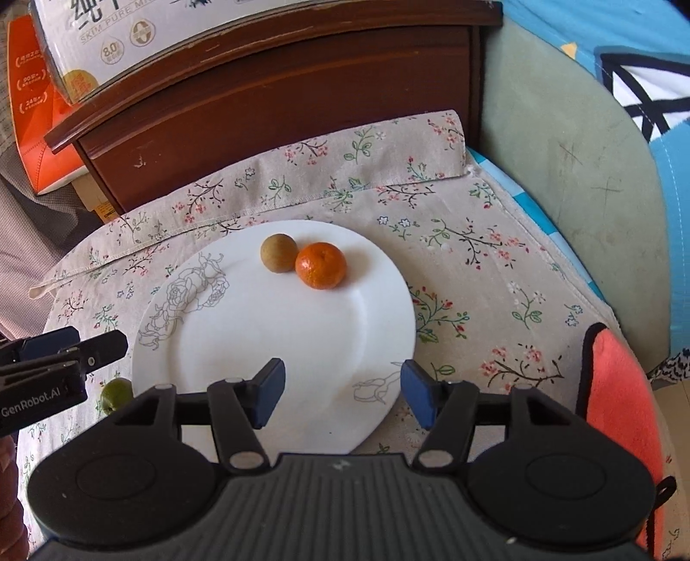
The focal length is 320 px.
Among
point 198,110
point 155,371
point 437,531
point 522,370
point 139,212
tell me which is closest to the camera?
point 437,531

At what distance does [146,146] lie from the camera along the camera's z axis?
0.870ft

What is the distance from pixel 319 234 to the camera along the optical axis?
247mm

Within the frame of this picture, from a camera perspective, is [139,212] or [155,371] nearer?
[155,371]

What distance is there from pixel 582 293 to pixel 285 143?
0.995 feet

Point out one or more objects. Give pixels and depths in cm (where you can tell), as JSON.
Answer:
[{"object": "orange tangerine", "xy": [321, 264], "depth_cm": 20.8}, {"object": "red-orange towel", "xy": [620, 415]}, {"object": "white plate", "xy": [268, 336], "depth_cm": 20.9}, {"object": "green fruit", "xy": [115, 392], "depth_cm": 16.7}, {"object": "small tan fruit", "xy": [278, 252], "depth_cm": 22.7}]

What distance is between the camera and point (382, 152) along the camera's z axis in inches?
11.21

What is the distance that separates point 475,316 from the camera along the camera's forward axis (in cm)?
20.2

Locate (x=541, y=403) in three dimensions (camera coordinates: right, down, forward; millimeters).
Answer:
(55, 31, 71)

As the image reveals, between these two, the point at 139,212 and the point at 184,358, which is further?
the point at 139,212

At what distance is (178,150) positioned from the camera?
0.28m

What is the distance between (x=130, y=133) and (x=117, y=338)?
222 mm

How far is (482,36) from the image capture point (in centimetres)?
23.7

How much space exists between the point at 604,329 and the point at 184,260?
0.34 m

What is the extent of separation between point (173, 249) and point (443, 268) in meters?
0.26

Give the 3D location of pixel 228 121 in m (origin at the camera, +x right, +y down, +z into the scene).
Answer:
(-0.110, -0.166, 0.268)

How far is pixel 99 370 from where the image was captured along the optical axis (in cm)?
21.8

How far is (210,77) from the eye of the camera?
0.23 meters
